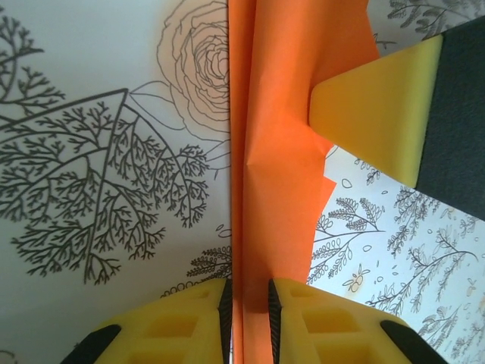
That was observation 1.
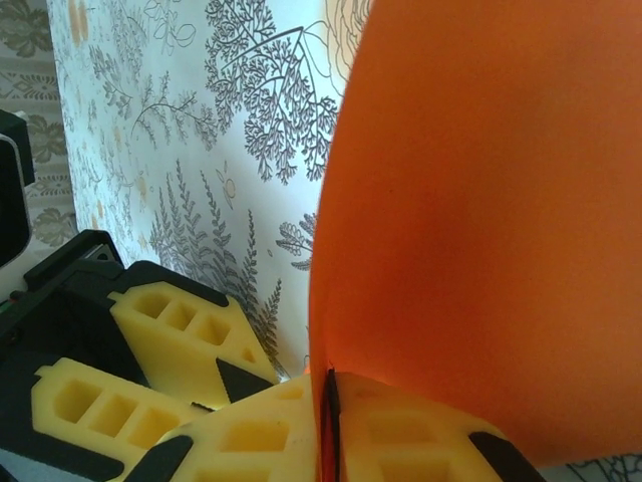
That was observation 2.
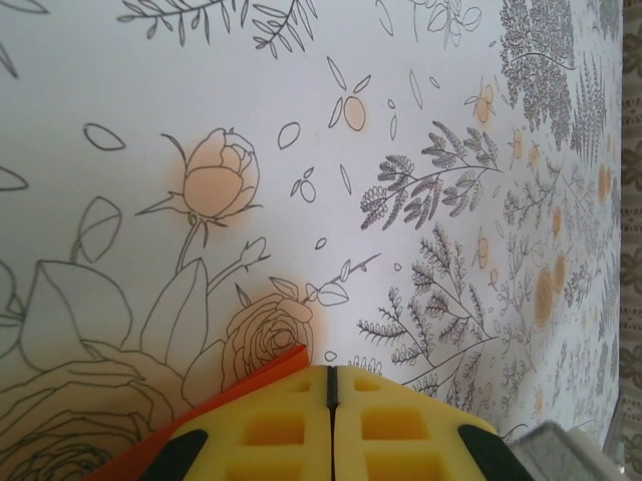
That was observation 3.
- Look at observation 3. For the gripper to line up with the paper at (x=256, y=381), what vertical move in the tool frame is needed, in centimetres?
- Up by 0.9 centimetres.
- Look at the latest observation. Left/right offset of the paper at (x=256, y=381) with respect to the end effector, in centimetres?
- Left by 1.6 centimetres.
